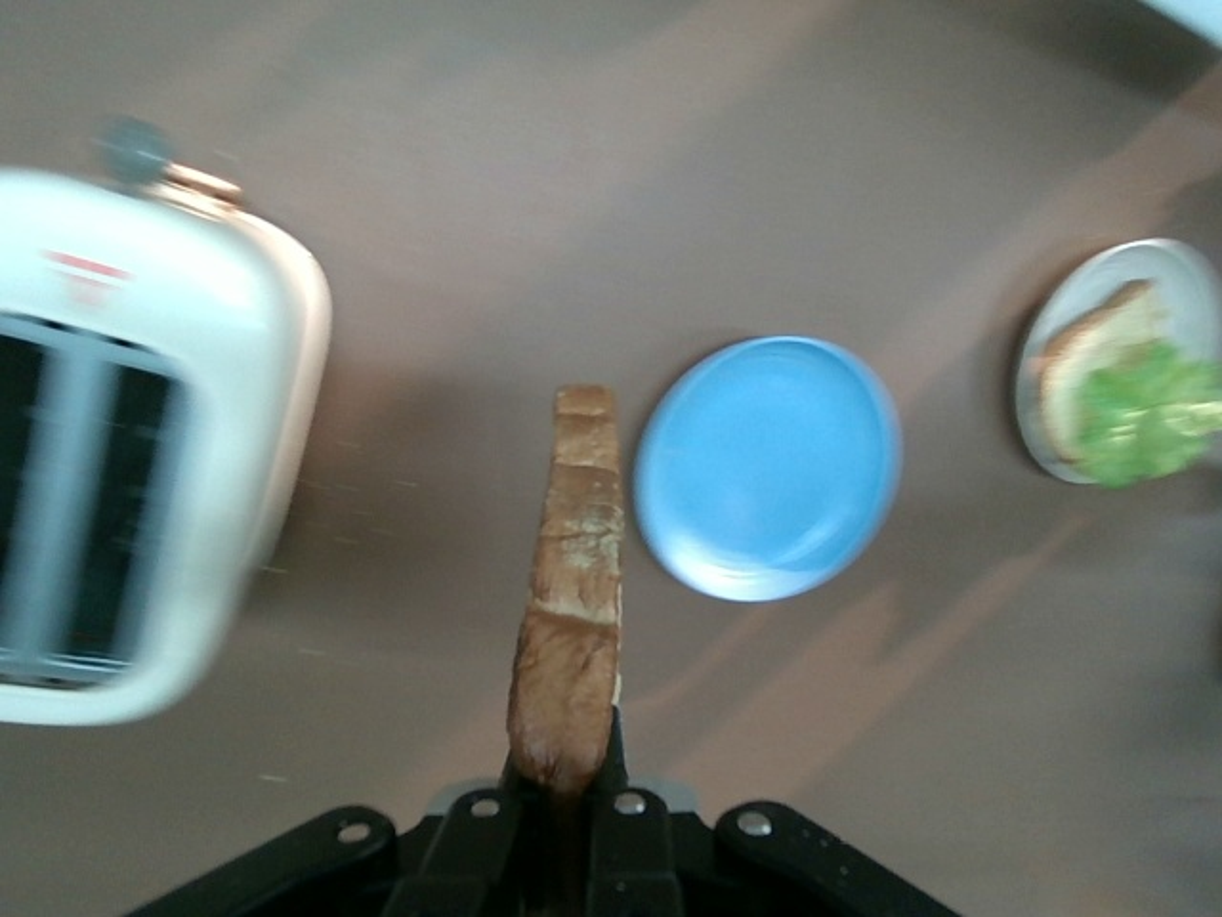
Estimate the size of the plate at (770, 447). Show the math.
True size ~ 19.9 cm
Opposite edges: (767, 339), (767, 598)
Size in the image = 598 - 339 = 259 px
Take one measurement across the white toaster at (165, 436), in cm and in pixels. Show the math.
True size ~ 22.7 cm
Opposite edges: (165, 157), (165, 703)
Size in the image = 703 - 157 = 546 px
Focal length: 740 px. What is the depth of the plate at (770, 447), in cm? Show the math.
Distance = focal length * true size / size in the image = 740 * 19.9 / 259 = 56.9 cm
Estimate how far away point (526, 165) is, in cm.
45.3
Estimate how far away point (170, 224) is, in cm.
27.7
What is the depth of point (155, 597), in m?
0.31
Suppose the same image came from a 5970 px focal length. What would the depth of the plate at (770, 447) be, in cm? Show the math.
Distance = focal length * true size / size in the image = 5970 * 19.9 / 259 = 458.7 cm
